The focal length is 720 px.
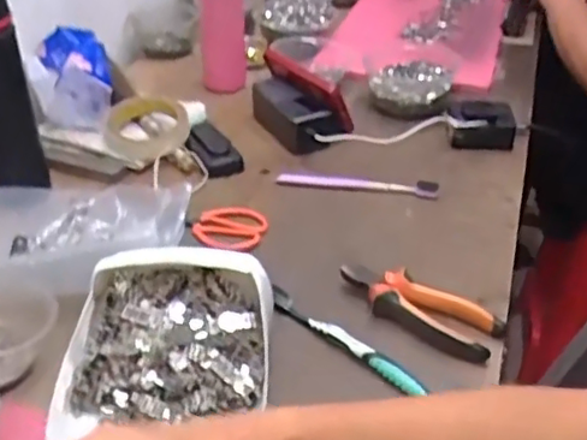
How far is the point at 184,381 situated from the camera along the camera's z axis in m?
0.523

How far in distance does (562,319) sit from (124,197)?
1.020 metres

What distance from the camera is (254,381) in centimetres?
52.4

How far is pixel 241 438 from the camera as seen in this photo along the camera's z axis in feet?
1.154

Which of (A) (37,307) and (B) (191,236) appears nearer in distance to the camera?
(A) (37,307)

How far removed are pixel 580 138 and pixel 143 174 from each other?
2.269 ft

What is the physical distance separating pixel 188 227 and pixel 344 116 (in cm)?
25.7

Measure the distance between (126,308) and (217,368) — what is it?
0.088 meters

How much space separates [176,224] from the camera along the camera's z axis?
748 millimetres

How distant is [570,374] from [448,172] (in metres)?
0.285

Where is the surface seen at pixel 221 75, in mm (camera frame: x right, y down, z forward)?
(-106, -214, 1058)

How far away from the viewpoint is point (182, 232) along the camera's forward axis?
74.7 centimetres

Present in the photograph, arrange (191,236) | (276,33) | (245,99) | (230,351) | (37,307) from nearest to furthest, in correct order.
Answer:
(230,351), (37,307), (191,236), (245,99), (276,33)

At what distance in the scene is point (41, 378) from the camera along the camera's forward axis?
1.924 ft

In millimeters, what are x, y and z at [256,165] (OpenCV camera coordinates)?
(-44, -66, 858)

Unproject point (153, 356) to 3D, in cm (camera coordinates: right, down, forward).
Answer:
(-10.4, 10.1, 53.0)

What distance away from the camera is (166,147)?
850 mm

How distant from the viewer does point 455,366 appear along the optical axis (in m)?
0.590

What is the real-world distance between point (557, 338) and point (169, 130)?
0.963 m

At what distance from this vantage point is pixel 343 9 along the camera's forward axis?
1.369 meters

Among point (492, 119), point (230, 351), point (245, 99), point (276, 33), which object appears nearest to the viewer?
point (230, 351)

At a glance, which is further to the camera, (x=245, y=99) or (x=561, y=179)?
(x=561, y=179)

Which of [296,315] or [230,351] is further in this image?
[296,315]
